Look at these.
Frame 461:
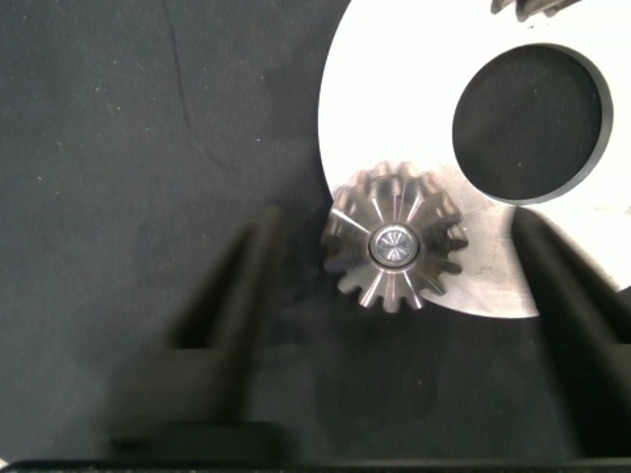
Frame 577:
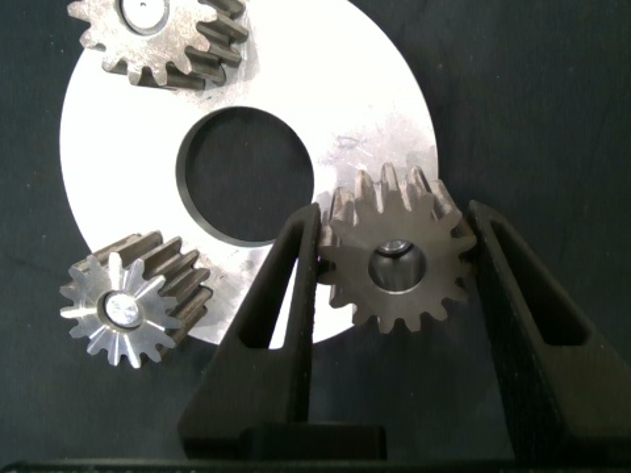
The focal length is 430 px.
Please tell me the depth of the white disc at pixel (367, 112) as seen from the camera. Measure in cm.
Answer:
14.2 cm
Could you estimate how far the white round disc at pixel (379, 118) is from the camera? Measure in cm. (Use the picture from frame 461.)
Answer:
13.5 cm
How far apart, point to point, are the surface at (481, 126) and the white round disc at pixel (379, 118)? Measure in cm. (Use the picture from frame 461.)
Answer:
3.5 cm
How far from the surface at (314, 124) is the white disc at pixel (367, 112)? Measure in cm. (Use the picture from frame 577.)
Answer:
1.8 cm
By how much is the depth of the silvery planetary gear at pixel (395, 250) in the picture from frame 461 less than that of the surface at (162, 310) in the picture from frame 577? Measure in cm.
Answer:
2.9 cm
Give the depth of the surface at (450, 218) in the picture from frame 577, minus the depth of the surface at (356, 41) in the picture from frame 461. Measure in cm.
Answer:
-2.7 cm
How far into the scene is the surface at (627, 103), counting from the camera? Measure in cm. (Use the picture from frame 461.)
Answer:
12.3 cm
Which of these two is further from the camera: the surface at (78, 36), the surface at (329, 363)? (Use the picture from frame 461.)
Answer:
the surface at (329, 363)
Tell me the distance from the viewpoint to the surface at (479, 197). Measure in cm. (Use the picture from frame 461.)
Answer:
13.9 cm
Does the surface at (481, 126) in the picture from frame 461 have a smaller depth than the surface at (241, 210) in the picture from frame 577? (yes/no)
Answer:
yes
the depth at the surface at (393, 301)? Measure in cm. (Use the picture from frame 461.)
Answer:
12.0 cm
